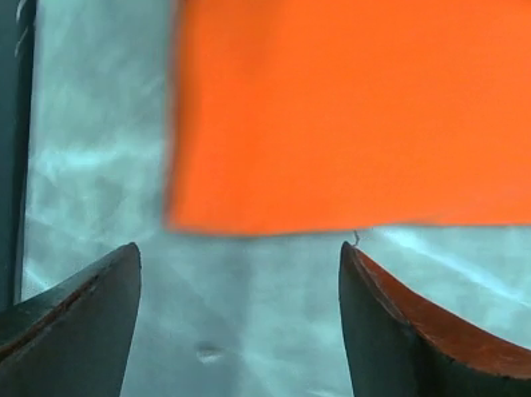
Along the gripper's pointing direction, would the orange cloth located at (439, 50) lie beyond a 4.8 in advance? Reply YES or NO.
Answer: NO.
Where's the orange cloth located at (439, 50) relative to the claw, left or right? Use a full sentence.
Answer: The side of the gripper that the orange cloth located at (439, 50) is on is the right.
